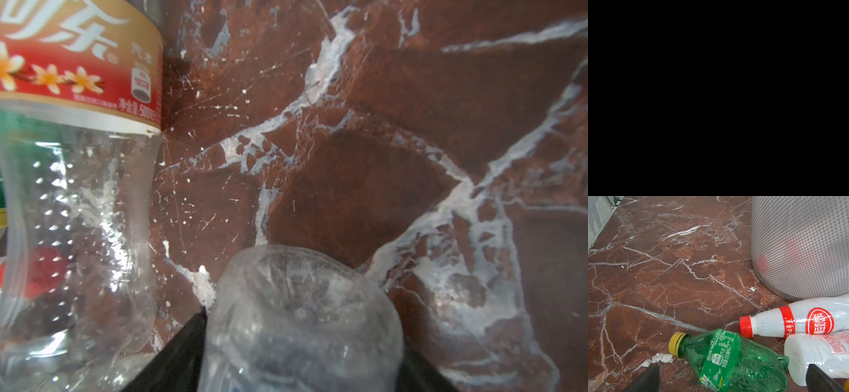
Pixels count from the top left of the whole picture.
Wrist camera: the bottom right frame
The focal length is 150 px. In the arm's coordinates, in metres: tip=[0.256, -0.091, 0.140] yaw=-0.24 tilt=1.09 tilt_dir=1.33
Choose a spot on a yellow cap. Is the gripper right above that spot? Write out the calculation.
Yellow cap: pixel (676, 343)
Going straight down, the gripper lands at: (731, 389)
Offset right in the picture ≈ -0.075 m
Offset up in the picture ≈ 0.051 m
Picture right, in the arm's axes = (cos(yaw), sin(yaw)) = (cos(-0.24), sin(-0.24)) = (0.971, -0.238)
Picture up, in the arm's axes = (-sin(yaw), cos(yaw)) = (0.238, 0.971)
Move = offset right × picture right + offset up × picture up = -0.075 × (0.971, -0.238) + 0.051 × (0.238, 0.971) = (-0.061, 0.067) m
Target = tip + move = (0.256, -0.091) + (-0.061, 0.067) = (0.195, -0.024) m
Distance to move = √((-0.061)² + 0.067²) = 0.091 m
Lined up (within 0.02 m)? 0.091 ≥ 0.02, so no
